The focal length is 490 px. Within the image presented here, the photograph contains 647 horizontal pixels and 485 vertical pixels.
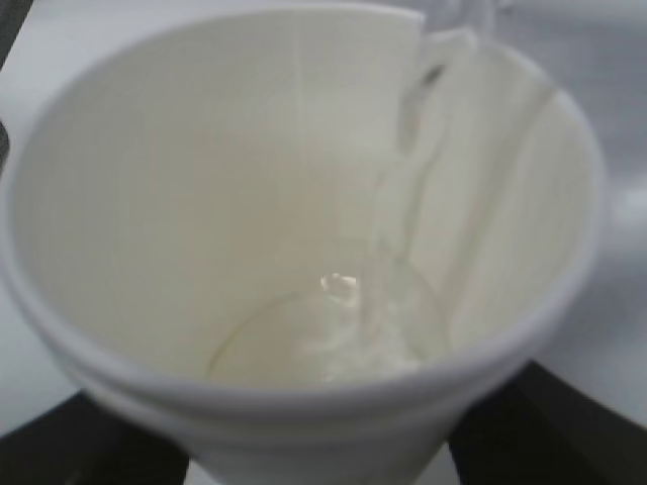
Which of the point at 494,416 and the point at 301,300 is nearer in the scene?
the point at 494,416

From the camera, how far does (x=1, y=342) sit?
0.179 meters

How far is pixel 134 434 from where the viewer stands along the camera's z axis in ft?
0.241

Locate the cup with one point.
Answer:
[202, 202]

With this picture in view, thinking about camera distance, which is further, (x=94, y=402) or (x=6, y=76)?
(x=6, y=76)

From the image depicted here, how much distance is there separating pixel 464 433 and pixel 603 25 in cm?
26.0

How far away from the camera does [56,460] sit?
61 mm

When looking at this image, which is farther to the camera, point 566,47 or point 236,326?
point 566,47

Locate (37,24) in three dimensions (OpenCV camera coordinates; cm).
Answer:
(-17.7, -12.3, 30.8)

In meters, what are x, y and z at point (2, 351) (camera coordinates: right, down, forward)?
(-0.115, 0.045, 0.177)

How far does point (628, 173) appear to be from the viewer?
208 mm

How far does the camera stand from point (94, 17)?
0.308 meters

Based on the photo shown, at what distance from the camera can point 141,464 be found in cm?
7.6

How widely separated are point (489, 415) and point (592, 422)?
0.059 ft

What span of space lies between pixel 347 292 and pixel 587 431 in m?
0.096

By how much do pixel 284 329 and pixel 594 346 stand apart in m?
0.103

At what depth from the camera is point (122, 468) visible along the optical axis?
0.069 metres

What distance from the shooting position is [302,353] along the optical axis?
5.91 inches
